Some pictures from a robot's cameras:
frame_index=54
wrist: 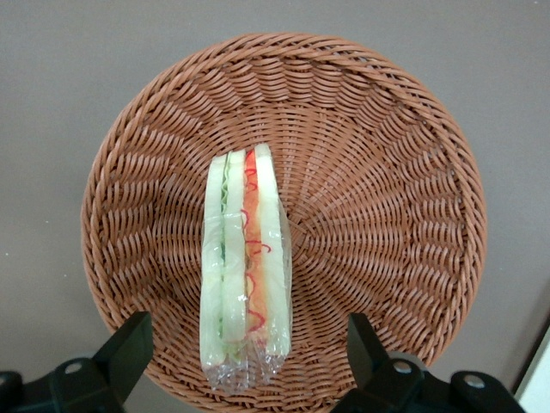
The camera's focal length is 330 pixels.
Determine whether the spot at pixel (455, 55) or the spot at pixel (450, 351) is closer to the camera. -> the spot at pixel (455, 55)
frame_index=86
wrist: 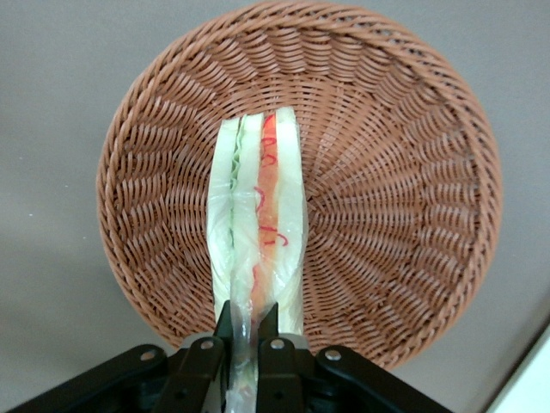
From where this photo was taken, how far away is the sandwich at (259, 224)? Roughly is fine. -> 168 mm
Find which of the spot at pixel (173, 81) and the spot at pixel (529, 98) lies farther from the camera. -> the spot at pixel (529, 98)
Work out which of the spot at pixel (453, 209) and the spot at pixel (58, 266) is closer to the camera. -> the spot at pixel (453, 209)
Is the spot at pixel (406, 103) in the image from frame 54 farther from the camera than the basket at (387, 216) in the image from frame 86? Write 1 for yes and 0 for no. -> 0
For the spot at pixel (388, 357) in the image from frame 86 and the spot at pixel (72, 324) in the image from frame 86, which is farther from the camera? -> the spot at pixel (72, 324) in the image from frame 86
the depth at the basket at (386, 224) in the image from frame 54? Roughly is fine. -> 280 mm
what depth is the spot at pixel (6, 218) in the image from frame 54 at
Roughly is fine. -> 292 mm
